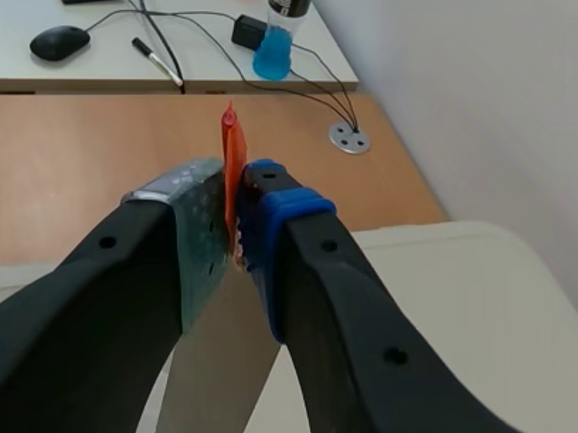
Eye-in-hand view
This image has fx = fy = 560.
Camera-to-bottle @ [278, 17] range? 910 mm
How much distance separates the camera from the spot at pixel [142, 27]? 986 mm
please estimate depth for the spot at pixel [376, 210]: 859 mm
